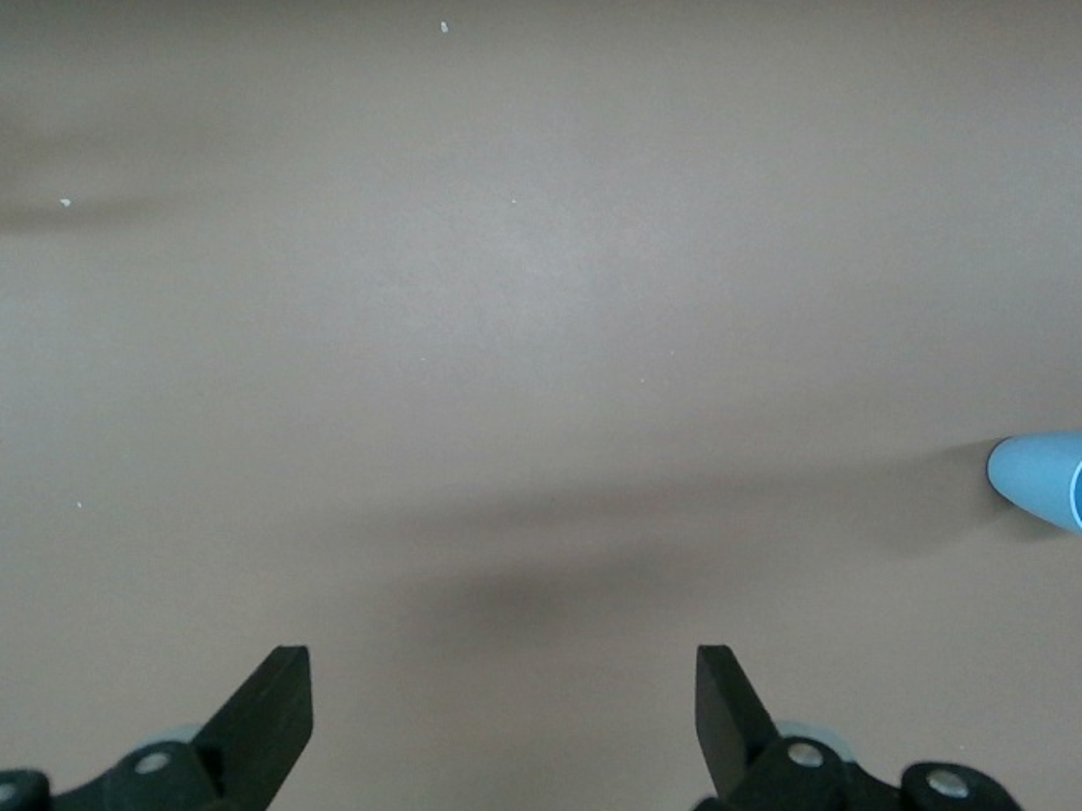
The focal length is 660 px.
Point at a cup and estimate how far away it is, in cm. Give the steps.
Pixel: (1035, 468)
Edges: (1034, 435), (1034, 514)
Size in the image = 514 − 435 = 79 px
True size ≈ 6.2 cm
Depth = focal length × true size ÷ size in the image = 660 × 6.2 ÷ 79 = 51.8 cm
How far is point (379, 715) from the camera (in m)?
0.566
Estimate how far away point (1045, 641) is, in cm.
56.7
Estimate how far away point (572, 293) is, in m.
0.529
